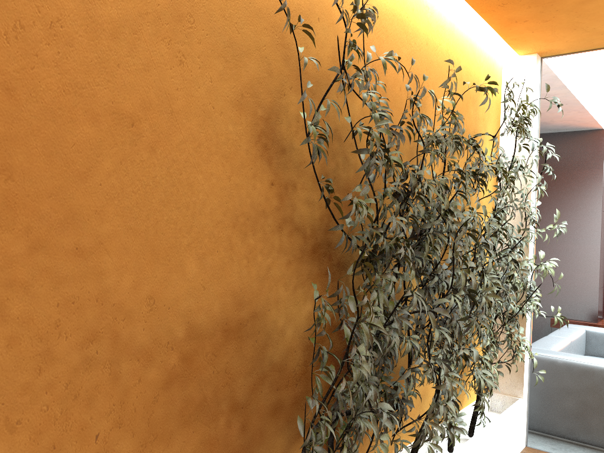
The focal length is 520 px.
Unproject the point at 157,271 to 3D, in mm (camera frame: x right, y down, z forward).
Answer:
(-437, 136, 1580)

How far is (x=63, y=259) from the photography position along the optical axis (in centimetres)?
135

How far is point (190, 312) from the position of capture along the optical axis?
1.69m

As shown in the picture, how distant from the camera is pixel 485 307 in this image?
2.32 m

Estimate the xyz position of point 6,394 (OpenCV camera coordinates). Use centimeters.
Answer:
(-71, 40, 125)

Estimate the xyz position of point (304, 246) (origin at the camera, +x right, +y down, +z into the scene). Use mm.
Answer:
(8, 84, 2150)

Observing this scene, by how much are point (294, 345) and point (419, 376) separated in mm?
980

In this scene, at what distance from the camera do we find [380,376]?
2.34 metres

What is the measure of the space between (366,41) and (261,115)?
0.86 m

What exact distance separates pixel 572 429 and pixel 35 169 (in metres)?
4.33

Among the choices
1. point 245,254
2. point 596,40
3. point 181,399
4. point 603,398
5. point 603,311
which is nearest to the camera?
point 181,399

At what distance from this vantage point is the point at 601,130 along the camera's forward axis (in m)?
6.47

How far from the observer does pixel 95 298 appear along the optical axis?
4.67 ft

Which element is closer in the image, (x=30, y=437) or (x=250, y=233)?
(x=30, y=437)

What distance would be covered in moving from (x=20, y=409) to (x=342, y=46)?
1.85m

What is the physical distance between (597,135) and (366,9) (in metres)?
5.66

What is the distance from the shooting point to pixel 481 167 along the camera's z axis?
9.45 feet

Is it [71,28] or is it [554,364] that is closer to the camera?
[71,28]

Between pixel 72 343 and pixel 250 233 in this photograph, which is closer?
pixel 72 343

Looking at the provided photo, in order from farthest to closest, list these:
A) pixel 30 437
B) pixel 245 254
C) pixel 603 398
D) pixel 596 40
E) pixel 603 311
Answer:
pixel 603 311
pixel 603 398
pixel 596 40
pixel 245 254
pixel 30 437

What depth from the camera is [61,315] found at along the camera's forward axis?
1.35 metres

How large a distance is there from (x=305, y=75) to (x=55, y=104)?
1.07m

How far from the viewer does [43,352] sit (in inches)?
51.8
